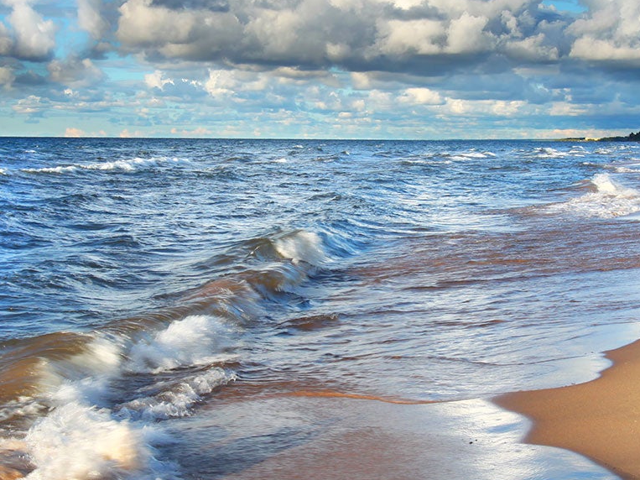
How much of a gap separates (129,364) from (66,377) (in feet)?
2.57

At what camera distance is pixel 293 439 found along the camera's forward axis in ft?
20.1

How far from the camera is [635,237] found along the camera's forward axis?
54.5 feet

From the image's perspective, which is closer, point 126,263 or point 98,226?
point 126,263

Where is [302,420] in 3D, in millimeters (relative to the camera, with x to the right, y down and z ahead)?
(-144, 1568, 6582)

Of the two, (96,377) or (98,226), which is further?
(98,226)

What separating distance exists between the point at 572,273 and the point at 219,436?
8232 millimetres

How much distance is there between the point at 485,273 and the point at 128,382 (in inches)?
286

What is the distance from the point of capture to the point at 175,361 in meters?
8.87

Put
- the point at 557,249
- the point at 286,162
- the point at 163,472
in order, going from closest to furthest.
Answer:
1. the point at 163,472
2. the point at 557,249
3. the point at 286,162

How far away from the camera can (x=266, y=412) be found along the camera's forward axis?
6.86 meters

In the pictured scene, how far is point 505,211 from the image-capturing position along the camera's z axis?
25.1 m

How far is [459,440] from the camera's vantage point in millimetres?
5827

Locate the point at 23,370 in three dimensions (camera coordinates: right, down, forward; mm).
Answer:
(-3007, 1344, 8018)

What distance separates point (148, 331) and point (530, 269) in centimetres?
701

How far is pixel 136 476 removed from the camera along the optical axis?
538 centimetres

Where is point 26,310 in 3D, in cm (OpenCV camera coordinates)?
(-411, 102, 1112)

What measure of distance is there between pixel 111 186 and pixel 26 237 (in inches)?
683

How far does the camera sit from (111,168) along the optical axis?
170 feet

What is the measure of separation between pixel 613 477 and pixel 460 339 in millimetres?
4035

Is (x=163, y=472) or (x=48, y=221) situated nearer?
(x=163, y=472)

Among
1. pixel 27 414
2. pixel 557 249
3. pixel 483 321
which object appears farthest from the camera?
pixel 557 249

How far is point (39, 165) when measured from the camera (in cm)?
5309
